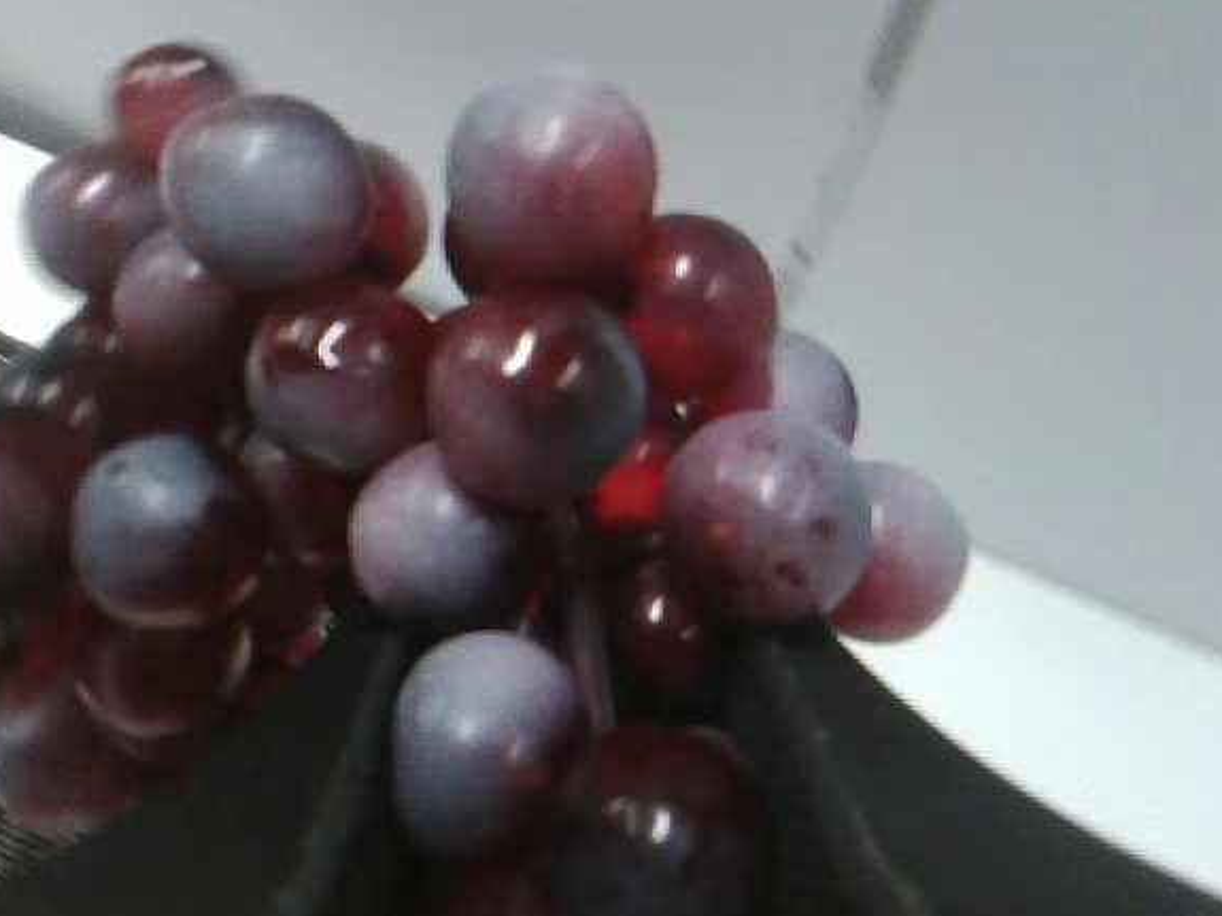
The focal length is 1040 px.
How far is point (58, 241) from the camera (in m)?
0.122
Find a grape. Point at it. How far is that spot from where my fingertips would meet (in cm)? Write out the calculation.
Where the fingertips would meet: at (579, 634), depth ≈ 12.1 cm
Grape: at (766, 530), depth ≈ 9.4 cm
Ahead = object depth - fingertip depth = 9.4 - 12.1 = -2.7 cm
Right of the fingertips ≈ 1.7 cm
Down from the fingertips ≈ -1.5 cm
Straight-line distance = √(ahead² + right² + down²) = √((-2.7)² + 1.7² + (-1.5)²) = 3.5 cm
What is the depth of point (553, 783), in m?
0.087
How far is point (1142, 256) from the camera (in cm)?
34.4
